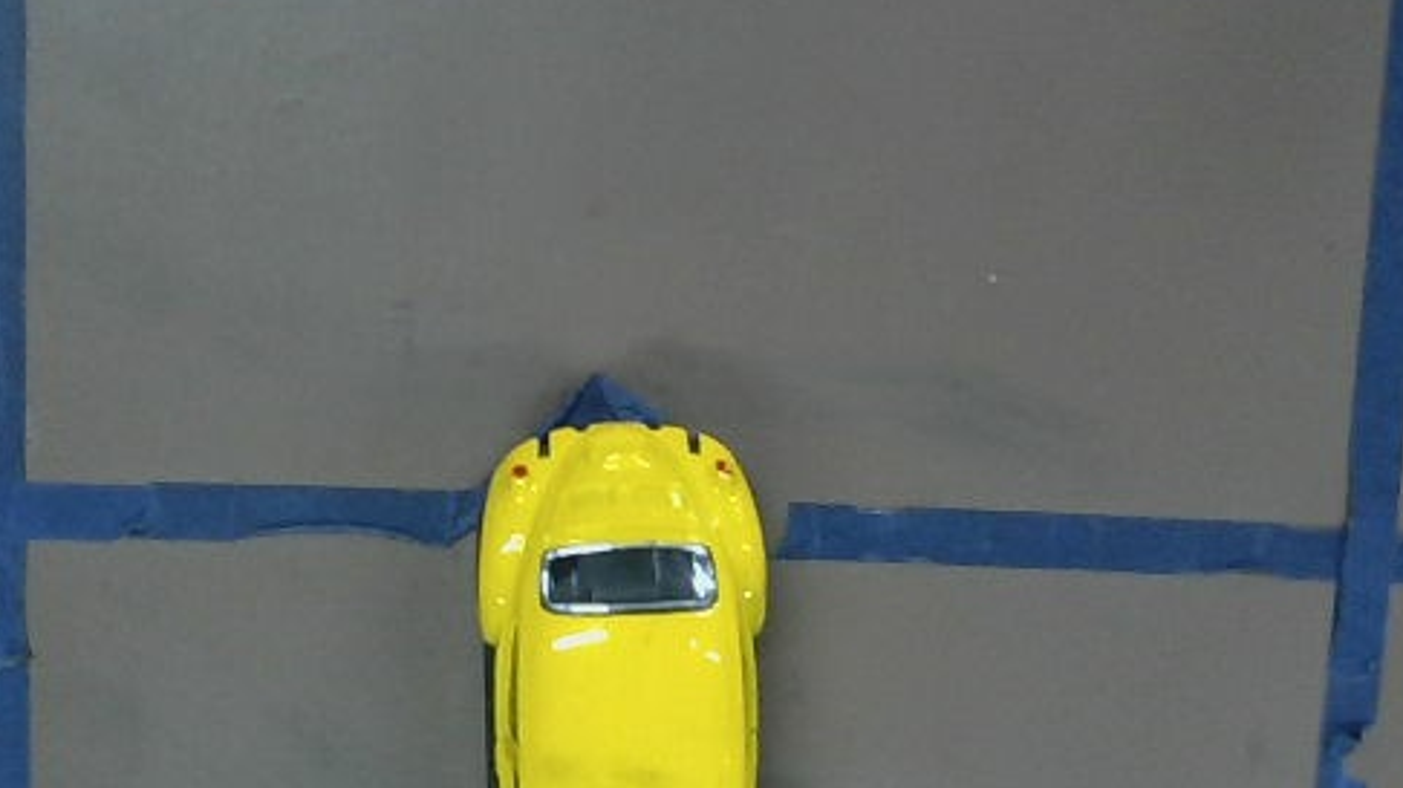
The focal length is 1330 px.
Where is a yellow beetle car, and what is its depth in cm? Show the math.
Position in the image: (622, 552)
Edges: (490, 737), (755, 734)
Size in pixels = √((755 - 490)² + (737 - 734)²) = 265 px
True size ≈ 4.1 cm
Depth = focal length × true size / size in pixels = 1330 × 4.1 / 265 = 20.6 cm
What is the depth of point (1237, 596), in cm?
23.6
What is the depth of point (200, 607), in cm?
23.3
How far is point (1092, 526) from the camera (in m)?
0.23
